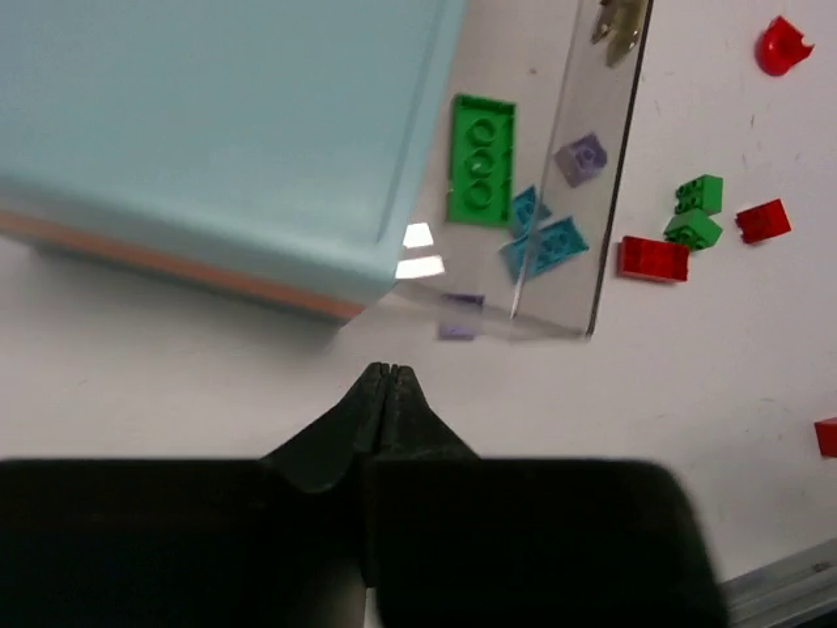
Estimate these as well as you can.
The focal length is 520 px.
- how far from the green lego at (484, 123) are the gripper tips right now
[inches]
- 6.3 in
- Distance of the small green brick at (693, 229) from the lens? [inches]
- 17.3 in
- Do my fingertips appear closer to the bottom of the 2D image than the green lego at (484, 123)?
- yes
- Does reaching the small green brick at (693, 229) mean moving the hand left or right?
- right
